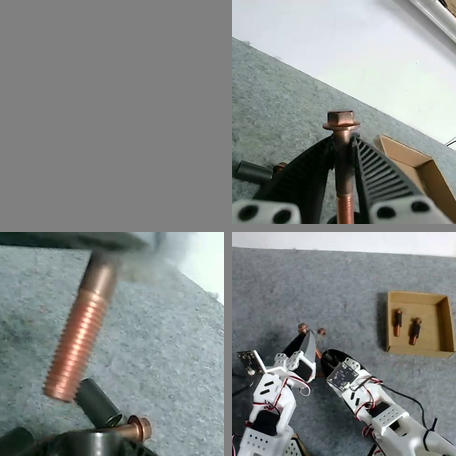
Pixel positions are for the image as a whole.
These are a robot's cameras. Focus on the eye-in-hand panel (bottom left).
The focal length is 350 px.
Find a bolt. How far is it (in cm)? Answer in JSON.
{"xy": [136, 427], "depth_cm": 22.5}
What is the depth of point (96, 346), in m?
0.288
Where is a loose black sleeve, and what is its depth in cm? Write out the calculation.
Pixel: (97, 404)
Edge pixels: (86, 414), (107, 396)
Size in pixels = √((107 − 86)² + (414 − 396)²) = 28 px
Real size ≈ 1.8 cm
Distance = focal length × real size / size in pixels = 350 × 1.8 / 28 = 22.5 cm
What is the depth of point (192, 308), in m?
0.407
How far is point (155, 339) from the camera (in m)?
0.333
